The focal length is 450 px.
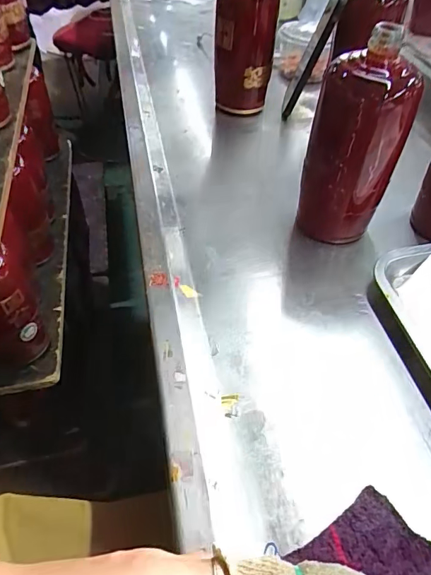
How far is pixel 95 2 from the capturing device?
82.45 inches

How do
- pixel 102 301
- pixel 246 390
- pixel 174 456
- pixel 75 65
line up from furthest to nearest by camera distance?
pixel 75 65 > pixel 102 301 > pixel 246 390 > pixel 174 456

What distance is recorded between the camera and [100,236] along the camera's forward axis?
4.643 ft

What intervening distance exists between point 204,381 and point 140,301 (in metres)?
1.049

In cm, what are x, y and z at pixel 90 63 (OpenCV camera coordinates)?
(-48.2, -86.1, 174.1)

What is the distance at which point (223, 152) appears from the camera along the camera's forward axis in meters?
0.715

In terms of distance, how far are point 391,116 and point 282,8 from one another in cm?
84.7

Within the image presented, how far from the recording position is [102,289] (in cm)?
129.6

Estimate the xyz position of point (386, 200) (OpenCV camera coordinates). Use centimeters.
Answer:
(19.8, -10.0, 52.2)

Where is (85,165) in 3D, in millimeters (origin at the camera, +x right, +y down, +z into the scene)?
(-469, -440, 1631)

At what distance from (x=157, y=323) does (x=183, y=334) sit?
0.091 ft

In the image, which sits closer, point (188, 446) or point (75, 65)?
point (188, 446)

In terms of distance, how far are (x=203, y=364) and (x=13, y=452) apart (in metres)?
0.493

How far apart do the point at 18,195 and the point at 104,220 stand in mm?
834

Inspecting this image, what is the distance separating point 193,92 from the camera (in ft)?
2.497

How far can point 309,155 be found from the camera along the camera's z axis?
1.498 feet

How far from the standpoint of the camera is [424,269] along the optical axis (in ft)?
1.435

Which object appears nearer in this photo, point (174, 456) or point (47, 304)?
point (174, 456)

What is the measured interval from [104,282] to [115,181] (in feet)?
2.473

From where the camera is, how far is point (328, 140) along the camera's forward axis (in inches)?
16.51

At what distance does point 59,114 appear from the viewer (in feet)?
7.076

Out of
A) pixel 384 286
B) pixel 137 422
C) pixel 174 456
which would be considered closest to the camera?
pixel 174 456

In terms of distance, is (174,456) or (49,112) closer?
(174,456)
